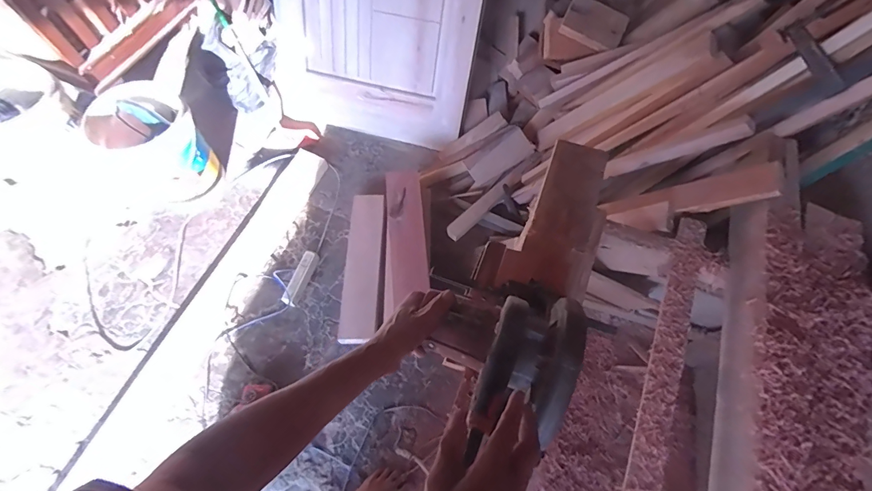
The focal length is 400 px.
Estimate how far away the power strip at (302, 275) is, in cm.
141.2
